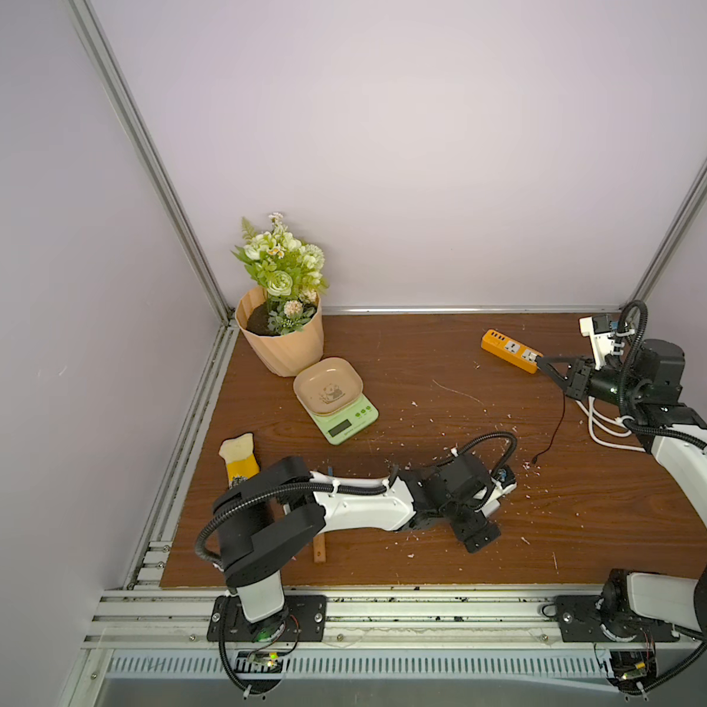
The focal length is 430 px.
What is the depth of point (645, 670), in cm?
71.9
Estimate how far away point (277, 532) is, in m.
0.452
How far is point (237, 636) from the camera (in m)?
0.735
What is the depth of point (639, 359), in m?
0.658
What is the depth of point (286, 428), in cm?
99.8
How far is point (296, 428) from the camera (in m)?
0.995
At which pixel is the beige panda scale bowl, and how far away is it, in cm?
(328, 385), 102.8 cm
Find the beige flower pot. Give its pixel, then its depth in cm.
(301, 352), 99.2 cm
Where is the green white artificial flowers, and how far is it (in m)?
(290, 271), 0.940 m
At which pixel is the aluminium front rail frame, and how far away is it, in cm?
(358, 618), 76.6 cm
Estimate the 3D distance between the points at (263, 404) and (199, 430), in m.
0.158
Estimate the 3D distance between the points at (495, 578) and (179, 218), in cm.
103.1
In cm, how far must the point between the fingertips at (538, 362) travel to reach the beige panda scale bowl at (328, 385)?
49.4
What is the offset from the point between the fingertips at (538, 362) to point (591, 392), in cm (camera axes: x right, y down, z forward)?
6.7, 4.9, -7.4
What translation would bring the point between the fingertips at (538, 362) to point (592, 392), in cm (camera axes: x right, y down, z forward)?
6.8, 4.8, -7.4
